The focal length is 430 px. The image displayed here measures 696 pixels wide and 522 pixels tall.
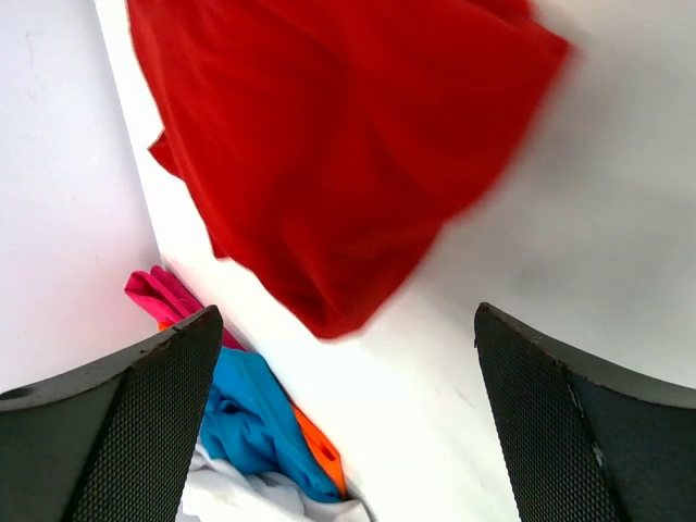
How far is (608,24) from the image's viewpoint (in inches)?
3.92

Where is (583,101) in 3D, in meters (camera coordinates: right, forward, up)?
(0.061, 0.110, 0.043)

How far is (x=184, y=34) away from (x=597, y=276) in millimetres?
156

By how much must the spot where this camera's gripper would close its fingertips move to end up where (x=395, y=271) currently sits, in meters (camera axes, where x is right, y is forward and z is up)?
(0.019, 0.014, 0.015)

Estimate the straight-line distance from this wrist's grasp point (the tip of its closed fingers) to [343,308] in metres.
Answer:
0.01

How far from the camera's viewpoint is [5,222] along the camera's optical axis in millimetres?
381

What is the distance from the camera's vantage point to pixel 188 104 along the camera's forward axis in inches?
6.06

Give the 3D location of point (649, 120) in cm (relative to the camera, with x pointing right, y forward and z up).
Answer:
(7.2, 10.2, 3.5)

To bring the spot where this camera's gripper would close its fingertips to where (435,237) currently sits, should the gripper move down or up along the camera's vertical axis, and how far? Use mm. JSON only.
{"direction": "up", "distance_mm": 28}

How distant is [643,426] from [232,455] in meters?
0.36

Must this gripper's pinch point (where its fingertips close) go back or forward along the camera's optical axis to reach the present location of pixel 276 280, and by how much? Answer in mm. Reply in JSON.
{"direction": "forward", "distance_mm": 26}

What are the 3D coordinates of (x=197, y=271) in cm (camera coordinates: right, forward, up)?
(-15.4, 42.2, -0.7)

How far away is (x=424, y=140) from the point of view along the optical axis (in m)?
0.12

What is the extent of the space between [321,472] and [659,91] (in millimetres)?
345

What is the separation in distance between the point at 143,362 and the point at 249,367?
294mm

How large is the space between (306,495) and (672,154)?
1.158 feet

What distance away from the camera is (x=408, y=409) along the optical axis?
0.24 metres

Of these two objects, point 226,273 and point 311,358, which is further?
point 226,273

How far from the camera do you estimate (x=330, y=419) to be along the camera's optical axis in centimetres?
33.0

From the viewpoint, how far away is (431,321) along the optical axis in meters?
0.19

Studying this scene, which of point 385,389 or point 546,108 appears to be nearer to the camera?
point 546,108

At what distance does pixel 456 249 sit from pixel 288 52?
0.09 meters

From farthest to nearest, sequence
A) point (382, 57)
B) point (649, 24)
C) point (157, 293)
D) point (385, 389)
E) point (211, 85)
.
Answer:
1. point (157, 293)
2. point (385, 389)
3. point (211, 85)
4. point (382, 57)
5. point (649, 24)

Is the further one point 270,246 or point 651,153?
point 270,246

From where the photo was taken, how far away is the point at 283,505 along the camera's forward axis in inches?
13.15

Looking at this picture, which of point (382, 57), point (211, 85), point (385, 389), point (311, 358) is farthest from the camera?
point (311, 358)

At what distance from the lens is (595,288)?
129mm
